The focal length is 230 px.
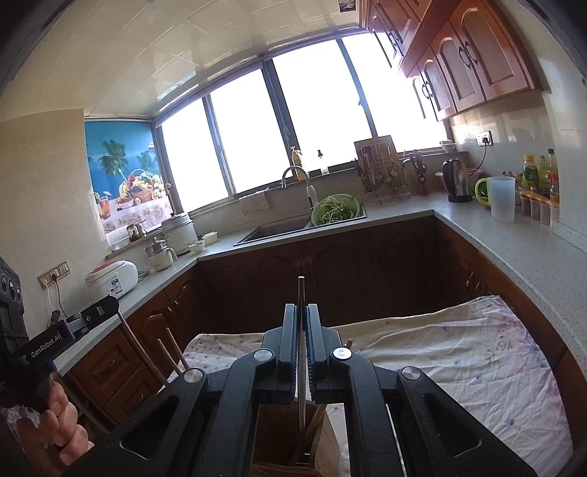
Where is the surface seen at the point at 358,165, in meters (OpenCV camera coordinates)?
(0.383, -0.545, 1.323)

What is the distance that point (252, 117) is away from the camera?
169.6 centimetres

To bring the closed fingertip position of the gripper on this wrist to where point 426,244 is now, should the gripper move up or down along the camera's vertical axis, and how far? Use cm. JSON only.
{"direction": "up", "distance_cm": 7.2}

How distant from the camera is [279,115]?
1.627 metres

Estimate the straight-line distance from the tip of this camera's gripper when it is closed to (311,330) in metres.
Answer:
0.035

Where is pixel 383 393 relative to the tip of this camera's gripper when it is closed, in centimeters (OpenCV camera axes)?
(2.8, 1.2, -6.6)

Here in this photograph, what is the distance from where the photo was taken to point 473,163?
1.154 m

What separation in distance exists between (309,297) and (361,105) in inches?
58.44

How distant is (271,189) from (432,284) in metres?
1.298

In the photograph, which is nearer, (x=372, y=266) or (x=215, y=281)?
(x=372, y=266)

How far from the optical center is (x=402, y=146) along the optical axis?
1491 mm

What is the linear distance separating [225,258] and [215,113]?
56.98 inches

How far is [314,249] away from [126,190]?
5.580ft

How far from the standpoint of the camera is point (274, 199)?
5.571ft

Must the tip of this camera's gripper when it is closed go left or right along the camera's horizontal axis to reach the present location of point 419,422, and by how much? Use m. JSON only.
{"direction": "right", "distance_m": 0.033}

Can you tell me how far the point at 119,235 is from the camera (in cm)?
131.5

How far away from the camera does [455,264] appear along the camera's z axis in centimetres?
78.1

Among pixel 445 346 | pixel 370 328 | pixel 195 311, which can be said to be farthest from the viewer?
pixel 195 311

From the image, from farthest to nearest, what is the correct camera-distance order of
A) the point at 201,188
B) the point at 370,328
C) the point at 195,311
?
the point at 201,188, the point at 195,311, the point at 370,328

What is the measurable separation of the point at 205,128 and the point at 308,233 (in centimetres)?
156.3

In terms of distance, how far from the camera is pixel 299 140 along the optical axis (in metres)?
1.673

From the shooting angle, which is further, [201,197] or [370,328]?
[201,197]

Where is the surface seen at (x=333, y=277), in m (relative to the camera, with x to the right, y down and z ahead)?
(0.193, 0.142, 1.223)

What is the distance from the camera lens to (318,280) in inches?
49.13

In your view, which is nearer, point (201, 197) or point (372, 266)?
point (372, 266)

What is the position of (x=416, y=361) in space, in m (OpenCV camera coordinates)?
(0.210, 0.194, 0.327)

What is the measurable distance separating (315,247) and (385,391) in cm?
112.0
